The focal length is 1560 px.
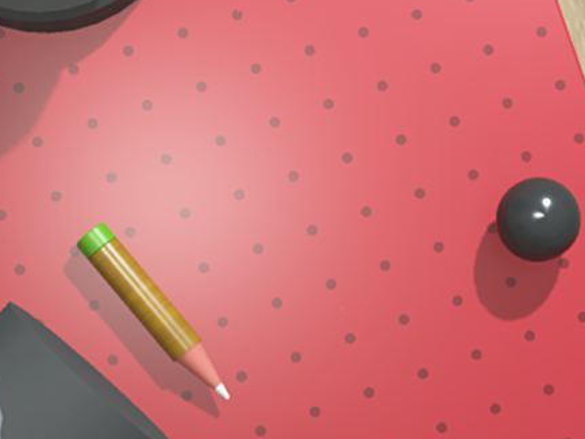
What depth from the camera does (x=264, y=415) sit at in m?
0.791

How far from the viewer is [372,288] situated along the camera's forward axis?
0.799 metres

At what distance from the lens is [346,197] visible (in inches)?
31.59

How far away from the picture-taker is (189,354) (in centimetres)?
77.7

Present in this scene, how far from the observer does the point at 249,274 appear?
79.7 centimetres

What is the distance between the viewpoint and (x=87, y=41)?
2.643ft

